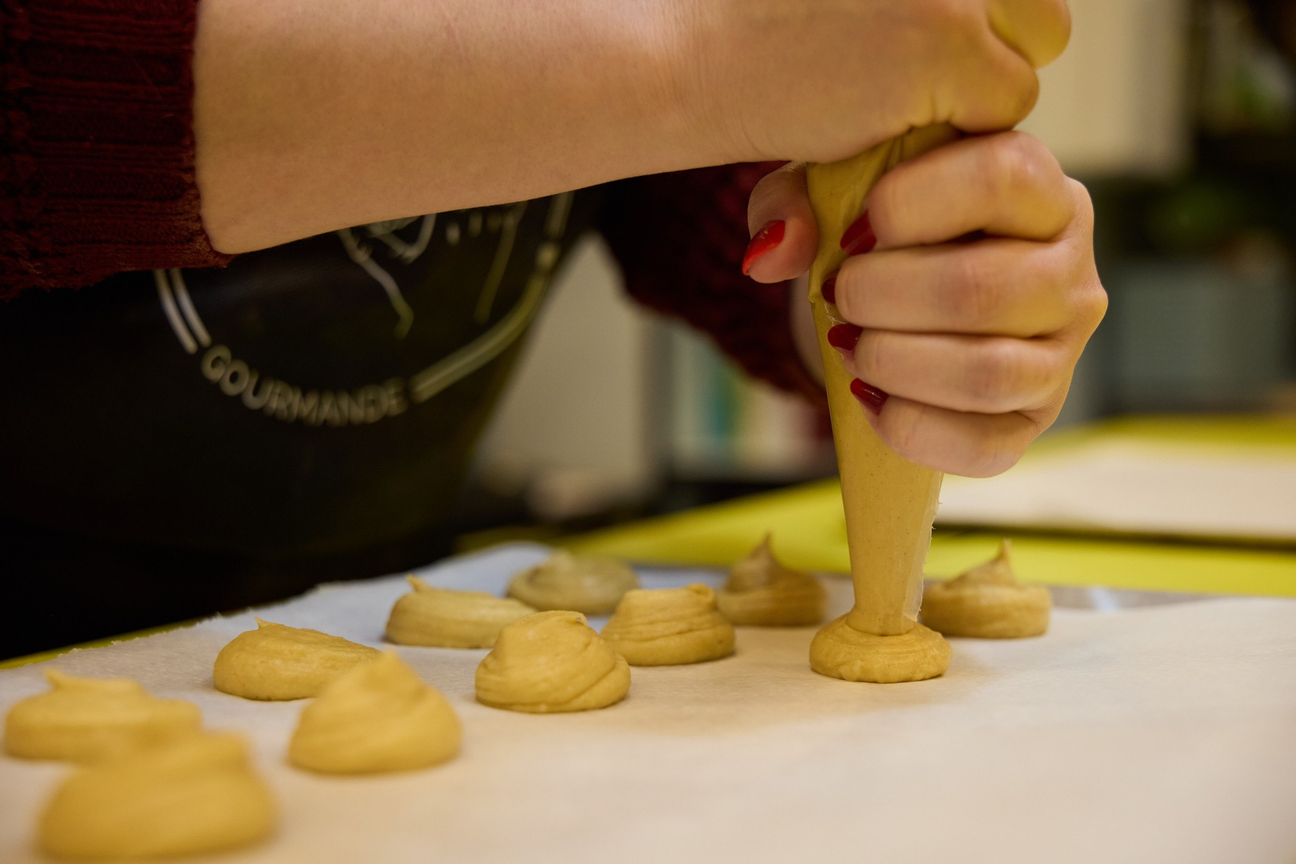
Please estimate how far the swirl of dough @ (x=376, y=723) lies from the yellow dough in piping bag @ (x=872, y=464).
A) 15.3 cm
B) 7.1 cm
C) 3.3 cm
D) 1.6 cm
A
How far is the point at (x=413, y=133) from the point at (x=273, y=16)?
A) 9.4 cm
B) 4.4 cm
B
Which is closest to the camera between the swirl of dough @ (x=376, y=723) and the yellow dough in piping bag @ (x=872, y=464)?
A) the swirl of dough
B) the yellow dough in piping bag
A
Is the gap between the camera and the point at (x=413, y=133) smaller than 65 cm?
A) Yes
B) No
A
